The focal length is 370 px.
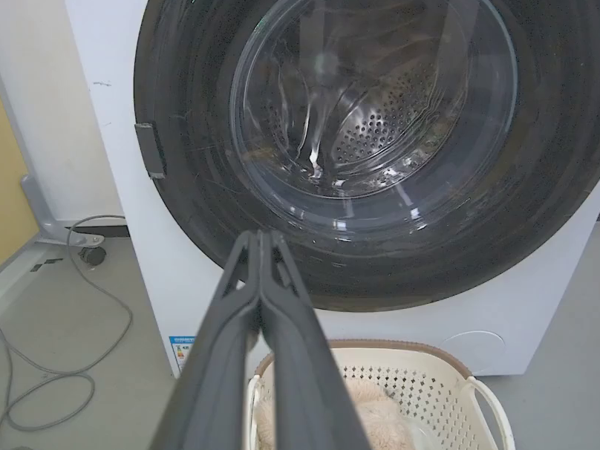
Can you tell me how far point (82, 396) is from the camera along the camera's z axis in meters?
0.648

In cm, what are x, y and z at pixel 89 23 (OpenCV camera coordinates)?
(-21.5, -20.6, 34.3)

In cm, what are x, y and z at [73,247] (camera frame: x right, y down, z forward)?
(-69.9, 7.1, 105.7)

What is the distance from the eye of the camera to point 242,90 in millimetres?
409

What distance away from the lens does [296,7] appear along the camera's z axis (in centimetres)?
36.7

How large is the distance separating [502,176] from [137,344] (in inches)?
28.98

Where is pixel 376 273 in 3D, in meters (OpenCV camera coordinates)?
(0.098, 0.064, 0.484)

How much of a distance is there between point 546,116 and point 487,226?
5.28 inches

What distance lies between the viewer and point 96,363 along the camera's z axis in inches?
28.12

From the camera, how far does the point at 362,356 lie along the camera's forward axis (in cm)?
56.9

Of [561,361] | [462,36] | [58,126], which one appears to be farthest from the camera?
[58,126]

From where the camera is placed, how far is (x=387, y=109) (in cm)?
45.4

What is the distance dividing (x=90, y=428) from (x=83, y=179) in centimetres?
68.0

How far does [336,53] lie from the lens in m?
0.410

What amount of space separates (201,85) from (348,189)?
236 mm

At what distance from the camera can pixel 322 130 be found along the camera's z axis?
46.6 centimetres

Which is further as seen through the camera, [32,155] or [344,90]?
[32,155]

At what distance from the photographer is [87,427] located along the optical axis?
0.600 meters

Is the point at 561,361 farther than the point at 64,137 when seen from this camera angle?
No

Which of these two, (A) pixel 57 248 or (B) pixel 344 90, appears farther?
(A) pixel 57 248

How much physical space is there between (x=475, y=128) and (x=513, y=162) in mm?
62

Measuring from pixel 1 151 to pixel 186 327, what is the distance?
75.1 cm

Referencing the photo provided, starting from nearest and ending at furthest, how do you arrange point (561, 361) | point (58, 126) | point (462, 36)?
1. point (462, 36)
2. point (561, 361)
3. point (58, 126)
